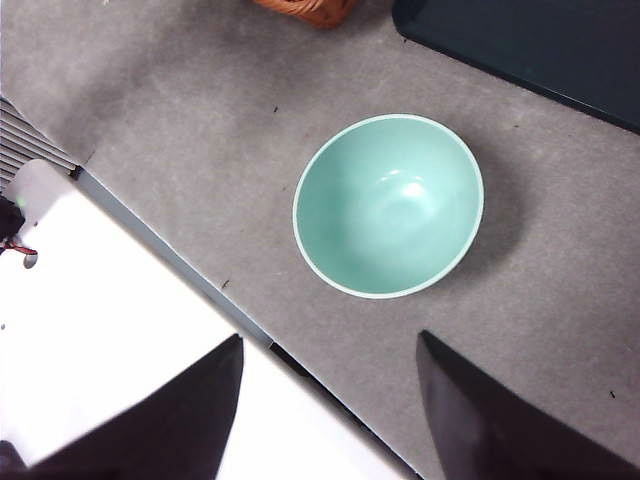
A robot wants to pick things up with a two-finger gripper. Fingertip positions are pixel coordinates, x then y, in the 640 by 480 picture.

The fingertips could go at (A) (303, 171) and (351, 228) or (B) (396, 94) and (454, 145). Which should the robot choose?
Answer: A

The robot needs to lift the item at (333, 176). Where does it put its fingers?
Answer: [[305, 273], [371, 229]]

